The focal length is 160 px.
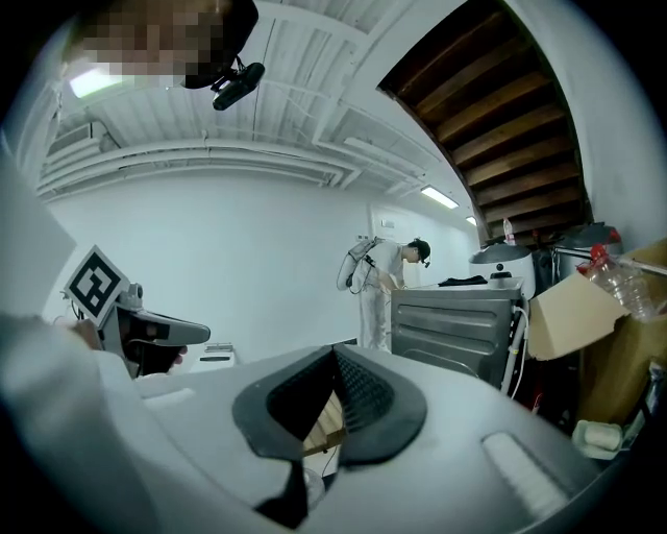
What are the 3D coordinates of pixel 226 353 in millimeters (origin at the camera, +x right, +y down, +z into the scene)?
(-1056, 856, 1278)

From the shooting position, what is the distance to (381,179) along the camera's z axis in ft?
7.815

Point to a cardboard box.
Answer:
(569, 313)

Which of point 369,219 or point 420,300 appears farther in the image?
point 369,219

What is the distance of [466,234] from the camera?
4252 mm

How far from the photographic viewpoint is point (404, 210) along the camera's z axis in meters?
2.837

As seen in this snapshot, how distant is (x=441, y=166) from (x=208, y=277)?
3365 millimetres

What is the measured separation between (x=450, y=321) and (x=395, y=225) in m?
2.471

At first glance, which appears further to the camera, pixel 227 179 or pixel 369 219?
pixel 369 219

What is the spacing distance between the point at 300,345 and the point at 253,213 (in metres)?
1.644

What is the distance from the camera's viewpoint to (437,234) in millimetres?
3286

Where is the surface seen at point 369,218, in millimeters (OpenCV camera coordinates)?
(569, -758, 2394)

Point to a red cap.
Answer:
(598, 252)

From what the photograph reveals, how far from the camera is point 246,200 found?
163.6cm

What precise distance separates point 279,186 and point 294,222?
525mm

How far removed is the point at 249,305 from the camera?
1.549 metres

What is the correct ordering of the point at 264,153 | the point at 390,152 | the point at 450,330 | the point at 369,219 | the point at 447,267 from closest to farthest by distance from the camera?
the point at 450,330
the point at 264,153
the point at 390,152
the point at 369,219
the point at 447,267

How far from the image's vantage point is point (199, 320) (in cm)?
129.7

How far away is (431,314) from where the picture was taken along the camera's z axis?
0.541m
